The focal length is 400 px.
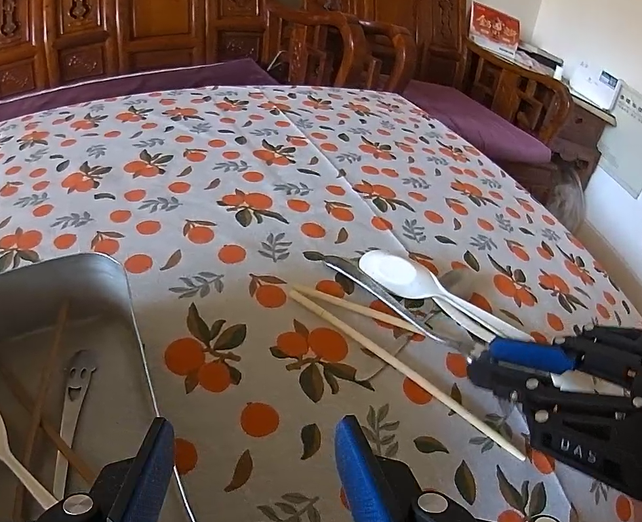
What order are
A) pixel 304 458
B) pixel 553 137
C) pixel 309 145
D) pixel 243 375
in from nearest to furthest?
pixel 304 458 < pixel 243 375 < pixel 309 145 < pixel 553 137

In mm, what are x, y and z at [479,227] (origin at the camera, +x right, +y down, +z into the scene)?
(171, -40, 410)

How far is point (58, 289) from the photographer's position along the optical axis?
0.20 meters

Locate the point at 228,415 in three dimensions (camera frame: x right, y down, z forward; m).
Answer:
(-0.049, 0.082, 0.200)

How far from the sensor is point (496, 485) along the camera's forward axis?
0.643ft

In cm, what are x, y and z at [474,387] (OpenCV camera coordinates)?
(10.6, 8.0, 24.9)

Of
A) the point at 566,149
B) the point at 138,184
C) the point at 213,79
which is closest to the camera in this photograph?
the point at 138,184

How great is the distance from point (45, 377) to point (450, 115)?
1.08 metres

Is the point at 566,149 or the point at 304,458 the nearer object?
the point at 304,458

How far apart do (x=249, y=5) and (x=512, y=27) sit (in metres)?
1.15

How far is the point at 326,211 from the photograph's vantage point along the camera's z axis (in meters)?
0.37

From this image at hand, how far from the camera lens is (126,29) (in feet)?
3.16

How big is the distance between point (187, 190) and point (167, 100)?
0.915 ft

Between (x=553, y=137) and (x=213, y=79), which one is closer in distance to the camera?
(x=213, y=79)

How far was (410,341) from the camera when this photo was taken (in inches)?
10.55

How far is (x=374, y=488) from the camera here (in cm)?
7.9

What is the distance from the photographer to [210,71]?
1040 millimetres

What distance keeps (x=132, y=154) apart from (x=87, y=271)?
246 mm

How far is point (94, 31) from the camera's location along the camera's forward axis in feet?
3.02

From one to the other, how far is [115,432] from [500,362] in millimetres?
224

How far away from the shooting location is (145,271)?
26.9 cm

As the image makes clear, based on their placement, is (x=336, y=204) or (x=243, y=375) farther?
(x=336, y=204)

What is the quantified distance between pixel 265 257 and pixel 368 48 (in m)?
0.82
